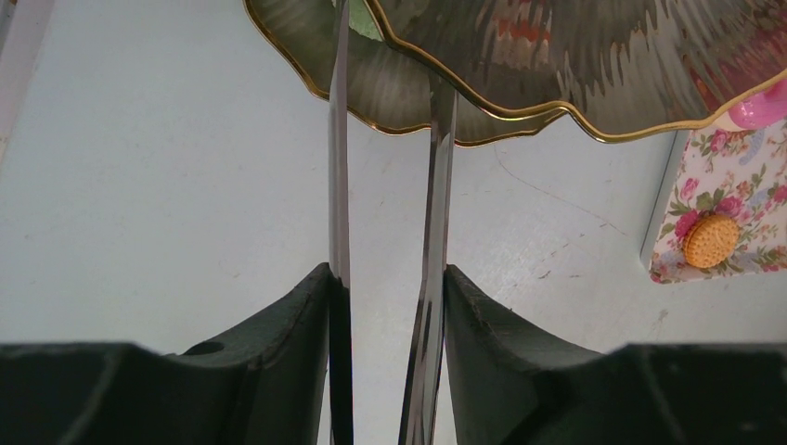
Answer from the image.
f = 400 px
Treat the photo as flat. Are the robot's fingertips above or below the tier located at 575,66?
below
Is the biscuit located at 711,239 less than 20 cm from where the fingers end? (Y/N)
N
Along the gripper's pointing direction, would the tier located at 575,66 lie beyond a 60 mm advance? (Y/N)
N
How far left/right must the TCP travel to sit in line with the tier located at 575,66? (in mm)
right: 57 mm
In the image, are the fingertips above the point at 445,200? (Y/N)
N
